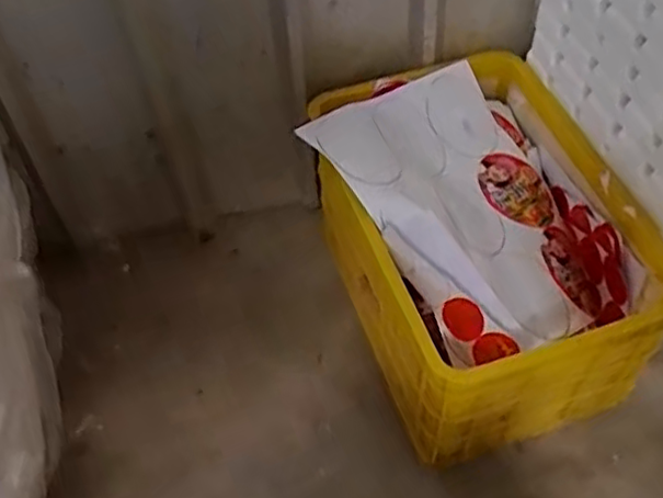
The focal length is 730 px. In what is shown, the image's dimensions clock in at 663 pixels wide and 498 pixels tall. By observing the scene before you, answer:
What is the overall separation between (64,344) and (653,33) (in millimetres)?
930

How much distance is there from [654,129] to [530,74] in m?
0.321

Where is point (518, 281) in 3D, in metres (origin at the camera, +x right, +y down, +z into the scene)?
(0.261, 0.045, 1.011)

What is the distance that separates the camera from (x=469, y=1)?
1161 mm

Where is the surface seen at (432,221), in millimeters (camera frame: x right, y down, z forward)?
(140, -39, 1012)

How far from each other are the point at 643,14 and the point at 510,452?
0.619 meters

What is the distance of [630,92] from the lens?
0.949 m

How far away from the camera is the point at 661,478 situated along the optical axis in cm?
104.0

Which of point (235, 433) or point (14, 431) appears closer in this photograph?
point (14, 431)

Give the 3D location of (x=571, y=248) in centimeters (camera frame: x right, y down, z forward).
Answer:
(36.1, -0.1, 109.2)

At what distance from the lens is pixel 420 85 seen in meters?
1.162

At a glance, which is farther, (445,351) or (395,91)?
(395,91)

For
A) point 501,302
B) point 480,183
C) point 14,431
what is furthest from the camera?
point 480,183

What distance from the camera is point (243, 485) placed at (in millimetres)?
1026

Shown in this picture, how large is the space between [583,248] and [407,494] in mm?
444

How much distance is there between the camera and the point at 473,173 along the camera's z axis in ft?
3.659

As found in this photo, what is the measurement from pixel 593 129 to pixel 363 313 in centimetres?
46.2

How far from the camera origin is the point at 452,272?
98.1 centimetres

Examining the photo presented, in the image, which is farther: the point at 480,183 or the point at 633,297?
the point at 480,183

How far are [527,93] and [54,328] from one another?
2.736 feet

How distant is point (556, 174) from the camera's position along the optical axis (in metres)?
1.128

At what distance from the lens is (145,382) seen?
120.4 cm

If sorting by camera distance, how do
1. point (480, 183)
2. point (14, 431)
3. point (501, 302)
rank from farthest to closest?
point (480, 183) → point (501, 302) → point (14, 431)
